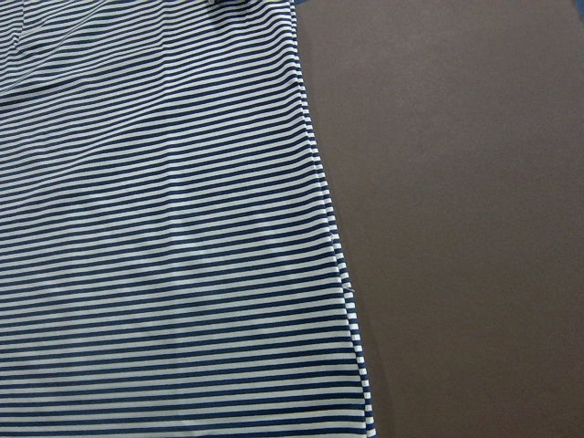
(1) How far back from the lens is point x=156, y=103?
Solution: The depth of point x=156, y=103 is 12.8 in.
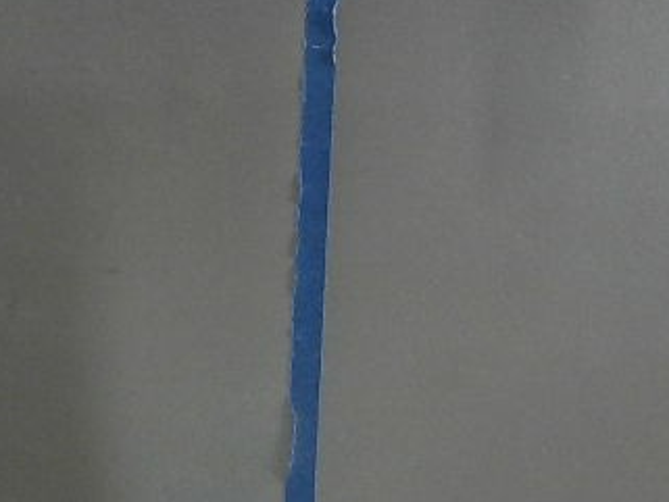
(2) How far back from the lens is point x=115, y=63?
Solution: The depth of point x=115, y=63 is 11.6 in.
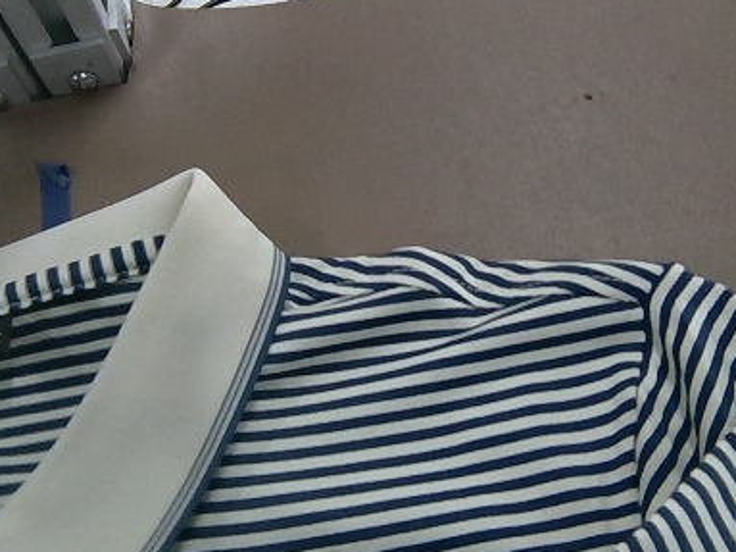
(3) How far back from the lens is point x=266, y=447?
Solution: The depth of point x=266, y=447 is 10.0 in.
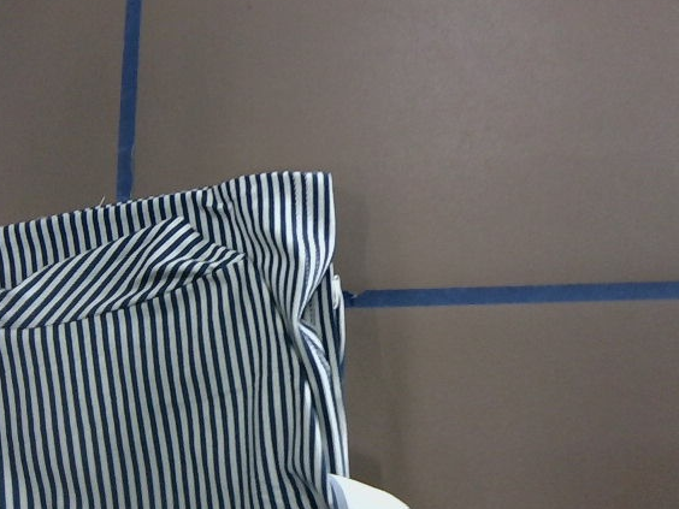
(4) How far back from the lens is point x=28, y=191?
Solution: The depth of point x=28, y=191 is 12.7 in.
